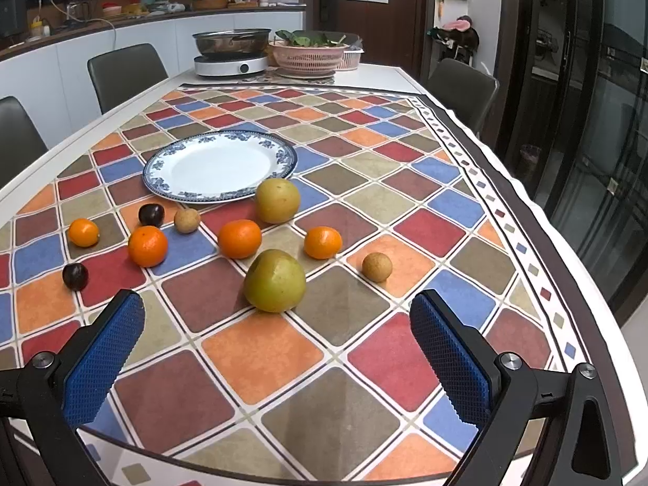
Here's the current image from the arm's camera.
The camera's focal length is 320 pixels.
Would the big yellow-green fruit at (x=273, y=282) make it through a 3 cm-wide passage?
no
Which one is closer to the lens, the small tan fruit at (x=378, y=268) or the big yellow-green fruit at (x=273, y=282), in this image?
big yellow-green fruit
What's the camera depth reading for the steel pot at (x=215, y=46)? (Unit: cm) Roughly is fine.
93
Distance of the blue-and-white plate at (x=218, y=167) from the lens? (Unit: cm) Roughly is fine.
46
